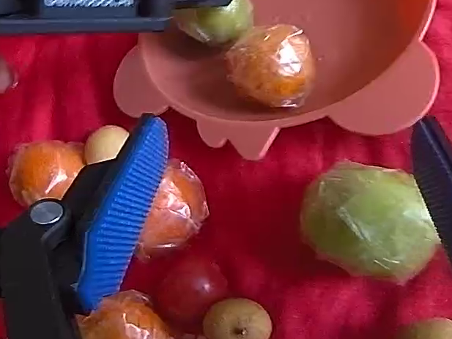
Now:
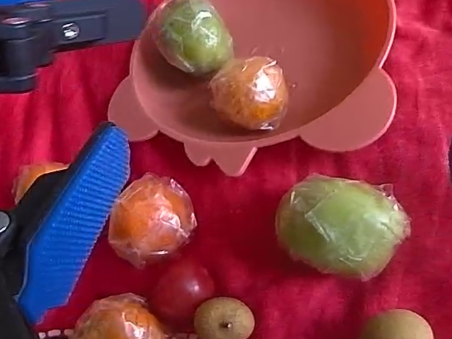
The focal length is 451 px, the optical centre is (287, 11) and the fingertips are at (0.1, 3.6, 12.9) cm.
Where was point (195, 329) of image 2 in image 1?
[205, 332]
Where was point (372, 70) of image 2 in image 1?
[411, 43]
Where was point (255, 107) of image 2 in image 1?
[278, 81]
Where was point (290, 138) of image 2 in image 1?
[317, 118]
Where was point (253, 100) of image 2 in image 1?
[275, 74]
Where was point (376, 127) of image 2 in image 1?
[415, 108]
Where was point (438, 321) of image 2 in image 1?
out of view
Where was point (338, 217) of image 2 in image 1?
[374, 213]
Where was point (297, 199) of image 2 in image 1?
[327, 191]
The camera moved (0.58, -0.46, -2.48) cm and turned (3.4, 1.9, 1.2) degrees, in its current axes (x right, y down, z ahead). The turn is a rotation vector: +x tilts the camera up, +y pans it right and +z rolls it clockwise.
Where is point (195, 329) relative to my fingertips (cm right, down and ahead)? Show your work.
Same point in image 1: (205, 332)
Lens distortion: large, but it has little effect on this depth
Corrected for the turn = (205, 332) rotated by (-3.4, -1.9, -1.2) degrees = (193, 378)
Disparity in y = 378 - 329 = 49 px
Pixels from centre = 378 - 11 = 367 px
Depth = (focal length · move down - pixels from centre · move ahead) / disparity = (451 · (-0.46) - 367 · (-2.48)) / 49 = (-207.46 - (-910.16)) / 49 = 702.7 / 49 = 14.3 cm
Right of the camera ≈ -3.6 cm
Down from the camera ≈ 12.6 cm
Offset = (right, down, depth) - fingertips = (-3.6, 12.6, 14.3) - (0.1, 3.6, 12.9) = (-3.7, 9.0, 1.4) cm
Would closing now pinch that exact spot? no
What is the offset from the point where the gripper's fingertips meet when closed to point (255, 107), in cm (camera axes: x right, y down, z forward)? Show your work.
Same point in image 1: (278, 81)
Lens distortion: small
Corrected for the turn = (278, 81) rotated by (-3.4, -1.9, -1.2) degrees = (265, 109)
Disparity in x = 265 - 255 = 10 px
Pixels from centre = 265 - 287 = -22 px
Depth = (focal length · move right - pixels from centre · move ahead) / disparity = (451 · 0.58 - (-22) · (-2.48)) / 10 = (261.58 - 54.56) / 10 = 207.02 / 10 = 20.7 cm
Right of the camera = (x - centre x) · depth / focal length = (255 - 287) · 20.7 / 451 = -1.5 cm
Down from the camera = (y - centre y) · depth / focal length = (107 - 11) · 20.7 / 451 = 4.4 cm
Offset = (right, down, depth) - fingertips = (-1.5, 4.4, 20.7) - (0.1, 3.6, 12.9) = (-1.6, 0.8, 7.8) cm
Would closing now pinch that exact spot? no
